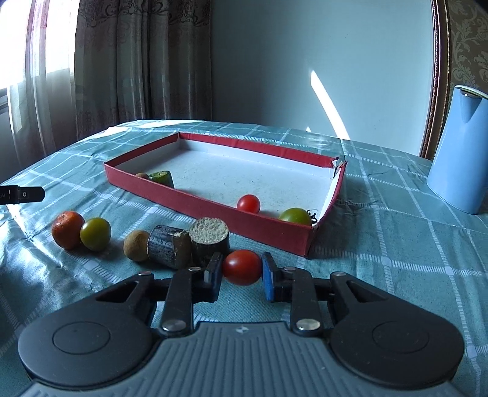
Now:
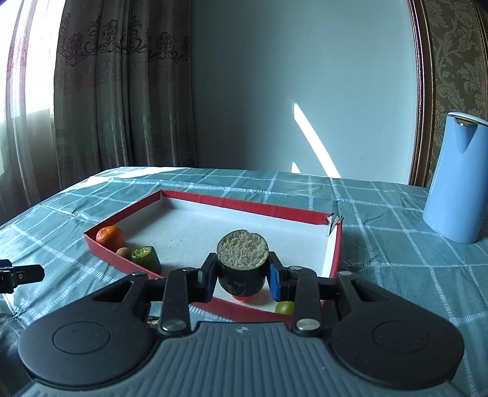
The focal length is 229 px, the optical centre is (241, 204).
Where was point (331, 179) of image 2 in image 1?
[342, 140]
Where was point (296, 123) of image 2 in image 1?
[312, 88]
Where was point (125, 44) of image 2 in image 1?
[146, 7]
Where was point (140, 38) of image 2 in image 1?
[161, 2]
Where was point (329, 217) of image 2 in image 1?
[334, 161]
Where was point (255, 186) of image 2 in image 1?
[267, 137]
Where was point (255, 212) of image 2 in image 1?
[265, 152]
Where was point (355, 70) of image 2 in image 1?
[373, 44]
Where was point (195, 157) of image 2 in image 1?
[211, 115]
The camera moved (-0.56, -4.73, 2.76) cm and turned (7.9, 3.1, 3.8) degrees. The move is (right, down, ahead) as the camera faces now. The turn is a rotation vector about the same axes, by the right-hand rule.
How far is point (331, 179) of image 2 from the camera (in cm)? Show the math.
Match in image 1: (342, 140)
Lens distortion: too large to triangulate
Depth ≈ 57.1 cm
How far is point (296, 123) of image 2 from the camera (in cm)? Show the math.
Match in image 1: (312, 88)
Lens distortion: too large to triangulate
Depth ≈ 103.1 cm
